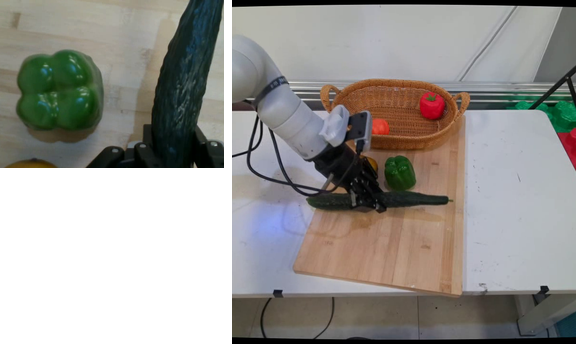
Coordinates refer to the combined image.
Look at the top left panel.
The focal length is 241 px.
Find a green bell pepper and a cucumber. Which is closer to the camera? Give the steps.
Green bell pepper: pixel (59, 96), depth ≈ 17.4 cm
Cucumber: pixel (185, 80), depth ≈ 14.8 cm
Depths: 14.8 < 17.4
Closer to the camera: cucumber
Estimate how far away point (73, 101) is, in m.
0.17
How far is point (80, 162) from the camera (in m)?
0.23
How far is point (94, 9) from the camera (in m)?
0.28
